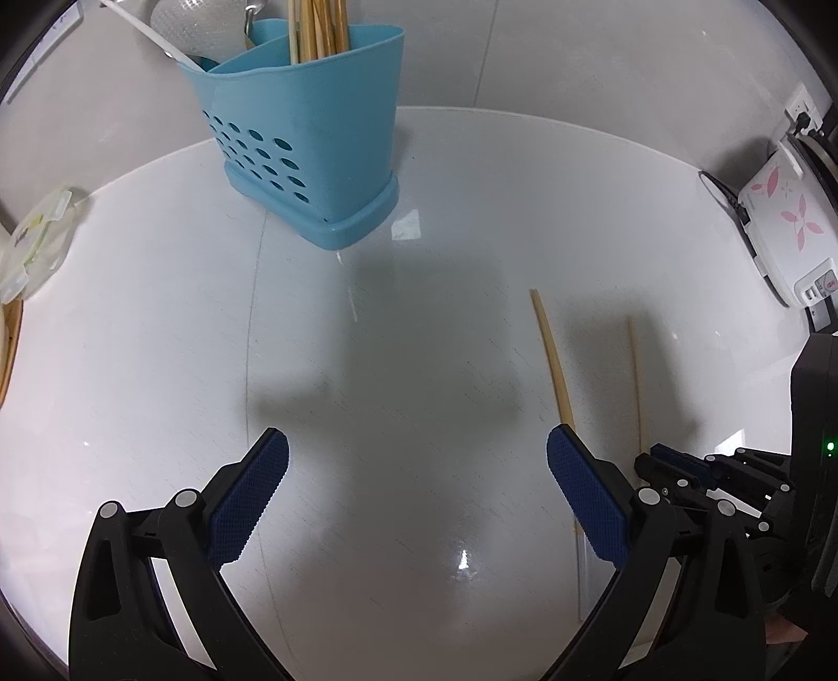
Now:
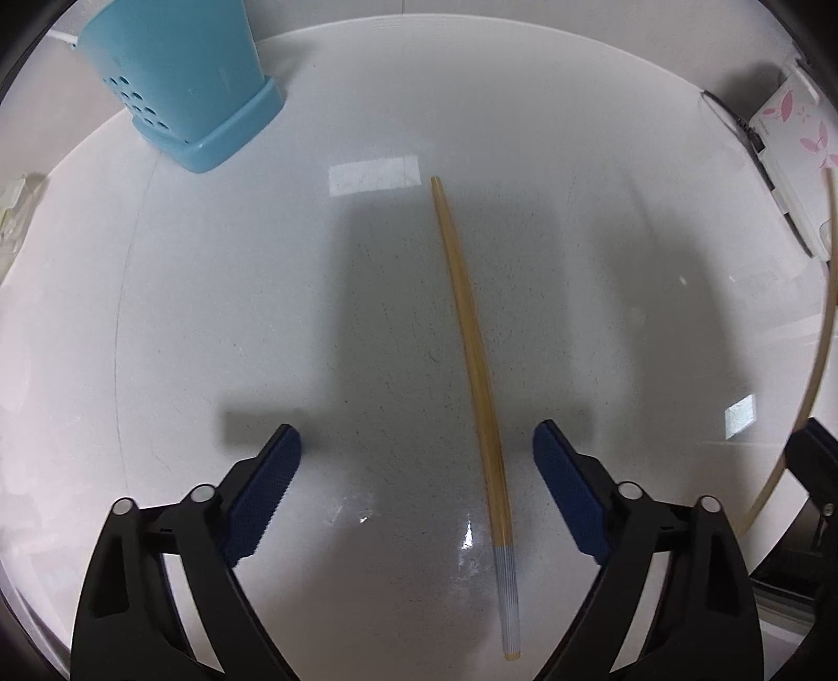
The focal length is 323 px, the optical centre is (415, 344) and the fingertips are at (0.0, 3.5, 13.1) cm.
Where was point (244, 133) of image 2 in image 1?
[373, 221]
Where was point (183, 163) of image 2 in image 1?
[307, 234]
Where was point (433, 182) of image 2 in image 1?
[532, 292]
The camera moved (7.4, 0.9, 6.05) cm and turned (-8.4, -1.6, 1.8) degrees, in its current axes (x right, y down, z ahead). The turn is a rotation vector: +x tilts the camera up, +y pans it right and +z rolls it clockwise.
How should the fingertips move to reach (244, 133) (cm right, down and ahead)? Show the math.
Match in image 1: (373, 221)
Lens distortion: too large to triangulate
Depth by eye ≈ 14.0 cm
Right of the camera ≈ -10.1 cm
Down from the camera ≈ -12.4 cm
Offset = (right, down, depth) - fingertips = (-10.1, -12.4, 14.0) - (0.0, 3.5, 13.1) = (-10.1, -15.9, 0.9) cm
Between the fingers? no
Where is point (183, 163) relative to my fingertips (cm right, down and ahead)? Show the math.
Match in image 1: (307, 234)
Lens distortion: too large to triangulate
Depth by eye ≈ 13.7 cm
Right of the camera ≈ -14.4 cm
Down from the camera ≈ -11.2 cm
Offset = (right, down, depth) - fingertips = (-14.4, -11.2, 13.7) - (0.0, 3.5, 13.1) = (-14.4, -14.7, 0.6) cm
Between the fingers? no
